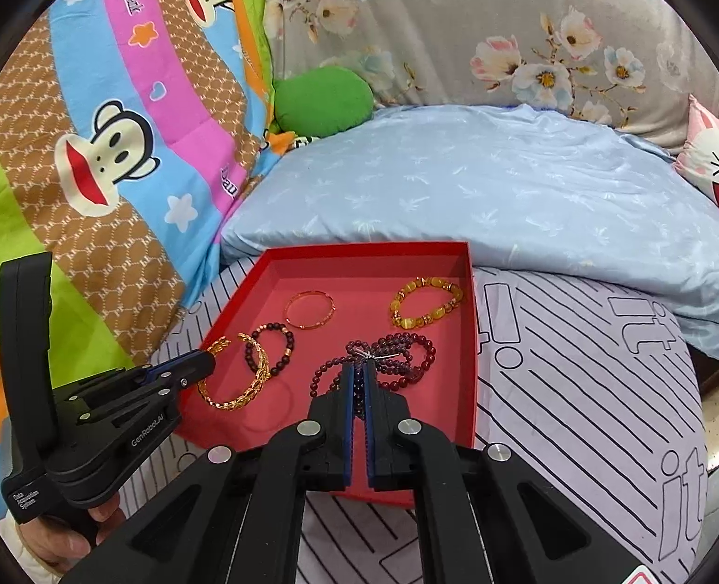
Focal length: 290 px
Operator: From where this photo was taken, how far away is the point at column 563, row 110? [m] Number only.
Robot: 0.650
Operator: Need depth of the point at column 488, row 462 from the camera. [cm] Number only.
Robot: 6.0
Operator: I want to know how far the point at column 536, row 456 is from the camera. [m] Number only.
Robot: 0.154
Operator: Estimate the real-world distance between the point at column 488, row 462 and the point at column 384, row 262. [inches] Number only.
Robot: 10.5
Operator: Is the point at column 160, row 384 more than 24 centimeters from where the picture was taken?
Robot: No
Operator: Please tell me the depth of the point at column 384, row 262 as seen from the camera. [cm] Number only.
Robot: 31.5
